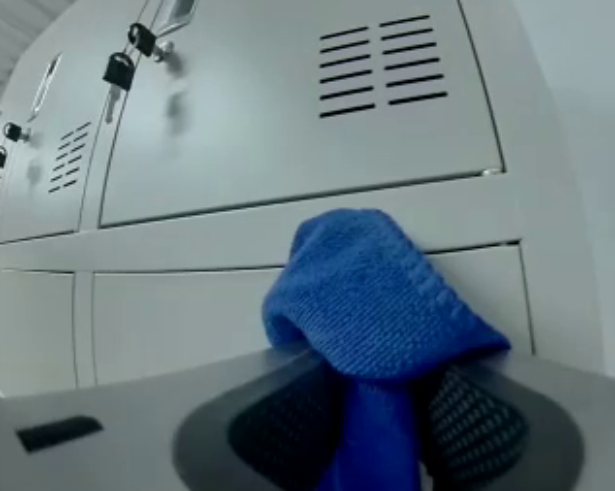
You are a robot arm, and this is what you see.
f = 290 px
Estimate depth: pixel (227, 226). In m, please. 0.155
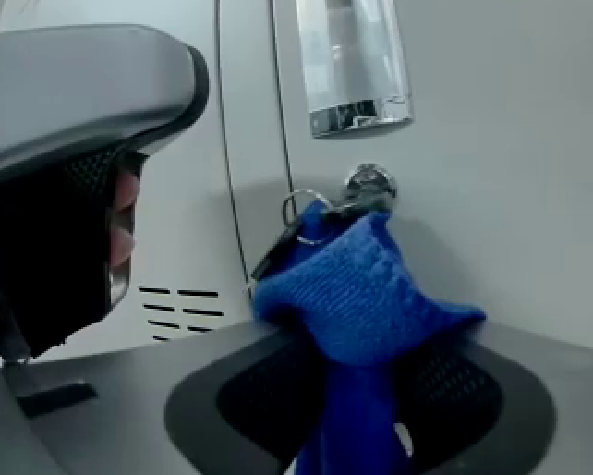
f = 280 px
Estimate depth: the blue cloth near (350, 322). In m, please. 0.082
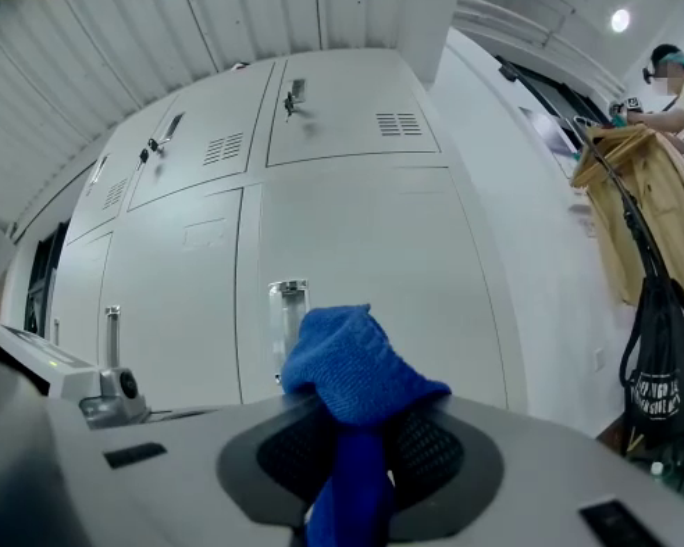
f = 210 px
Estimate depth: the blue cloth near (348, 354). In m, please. 0.076
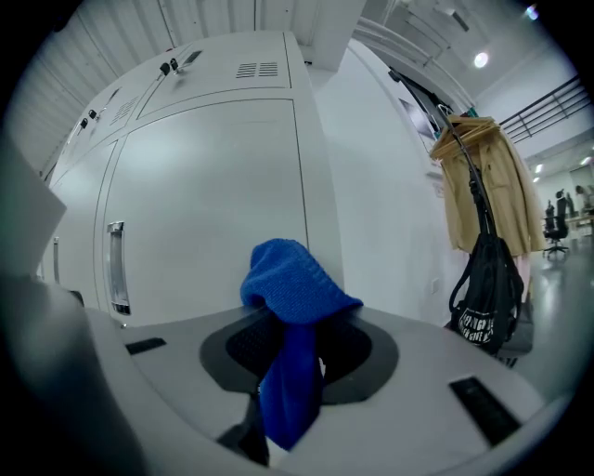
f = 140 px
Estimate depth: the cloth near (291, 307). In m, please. 0.078
